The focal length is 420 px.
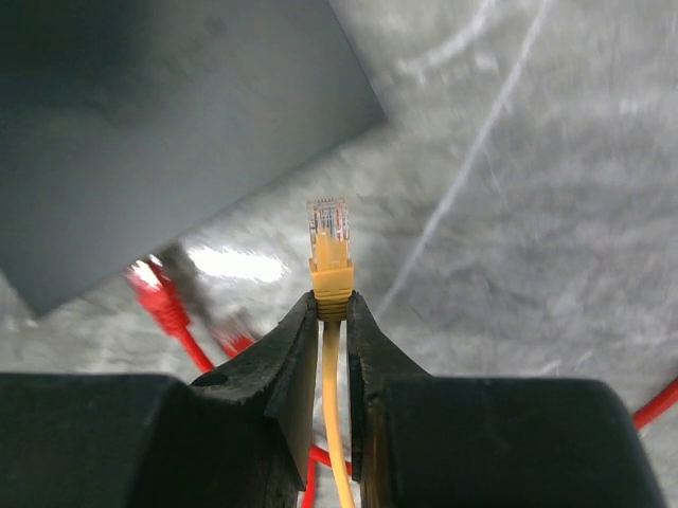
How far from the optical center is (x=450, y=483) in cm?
2.9

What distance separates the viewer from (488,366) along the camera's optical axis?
0.191m

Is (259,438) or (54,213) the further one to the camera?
(54,213)

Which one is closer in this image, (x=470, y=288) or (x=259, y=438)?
(x=259, y=438)

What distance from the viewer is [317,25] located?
0.439 feet

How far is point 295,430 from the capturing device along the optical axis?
0.286 feet

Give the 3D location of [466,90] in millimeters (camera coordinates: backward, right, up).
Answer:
(-160, 46, 62)

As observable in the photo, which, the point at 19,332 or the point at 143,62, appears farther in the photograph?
the point at 19,332

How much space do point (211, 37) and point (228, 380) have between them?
0.115m

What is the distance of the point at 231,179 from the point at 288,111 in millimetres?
31

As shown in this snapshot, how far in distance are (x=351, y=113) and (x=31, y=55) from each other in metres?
0.110

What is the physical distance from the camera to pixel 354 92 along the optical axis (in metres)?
0.139

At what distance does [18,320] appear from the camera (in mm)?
194

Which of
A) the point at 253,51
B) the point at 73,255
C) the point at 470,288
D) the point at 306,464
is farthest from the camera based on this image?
the point at 470,288

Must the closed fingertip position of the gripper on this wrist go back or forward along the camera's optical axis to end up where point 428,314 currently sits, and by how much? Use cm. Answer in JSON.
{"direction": "forward", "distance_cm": 3.6}

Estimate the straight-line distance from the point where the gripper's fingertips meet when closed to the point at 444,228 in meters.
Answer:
0.060

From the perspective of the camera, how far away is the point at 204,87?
0.140 metres

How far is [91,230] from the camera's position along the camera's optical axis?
155mm

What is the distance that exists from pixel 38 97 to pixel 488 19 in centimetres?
16.4

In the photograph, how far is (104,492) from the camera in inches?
1.14

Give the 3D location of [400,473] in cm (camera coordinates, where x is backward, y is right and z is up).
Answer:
(-3.0, 0.4, -1.6)

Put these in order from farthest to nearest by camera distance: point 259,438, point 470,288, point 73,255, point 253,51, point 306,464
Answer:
point 470,288
point 73,255
point 253,51
point 306,464
point 259,438

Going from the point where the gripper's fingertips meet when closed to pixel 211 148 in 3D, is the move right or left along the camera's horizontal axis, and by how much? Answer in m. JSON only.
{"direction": "left", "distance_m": 0.042}

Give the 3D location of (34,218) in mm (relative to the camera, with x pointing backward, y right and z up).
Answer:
(-155, -118, 13)

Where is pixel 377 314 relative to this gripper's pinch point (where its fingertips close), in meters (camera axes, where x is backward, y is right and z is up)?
(-0.037, 0.019, -0.010)

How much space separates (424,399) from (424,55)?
0.154m

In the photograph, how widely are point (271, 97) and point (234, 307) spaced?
3.71 inches
